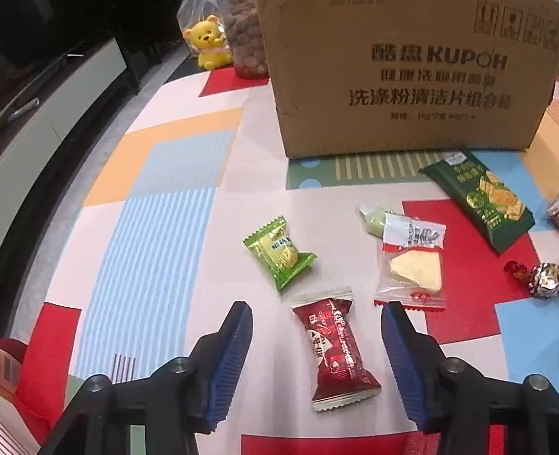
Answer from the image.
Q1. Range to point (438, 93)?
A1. 0.179 meters

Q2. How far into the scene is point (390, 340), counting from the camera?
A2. 0.103 meters

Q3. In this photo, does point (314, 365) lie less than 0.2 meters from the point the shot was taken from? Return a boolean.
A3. True

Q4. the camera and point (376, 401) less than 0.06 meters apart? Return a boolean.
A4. False

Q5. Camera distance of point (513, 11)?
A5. 0.112 meters

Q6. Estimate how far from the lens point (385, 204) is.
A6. 0.206 meters

